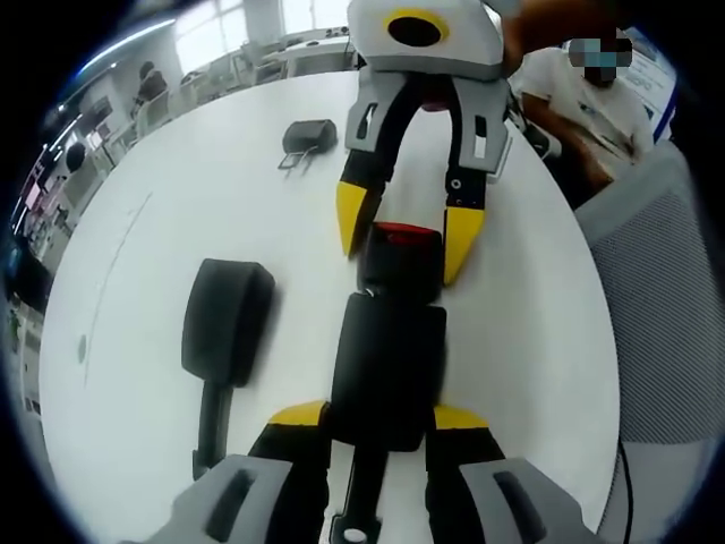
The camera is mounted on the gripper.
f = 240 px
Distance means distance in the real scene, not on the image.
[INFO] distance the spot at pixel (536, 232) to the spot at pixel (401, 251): 146 millimeters
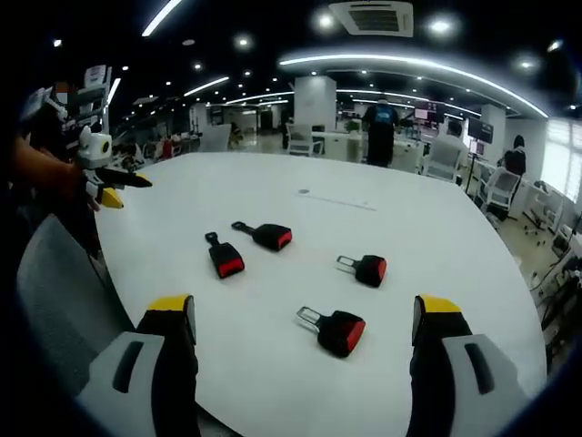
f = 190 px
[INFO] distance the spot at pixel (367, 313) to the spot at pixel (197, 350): 238 millimeters
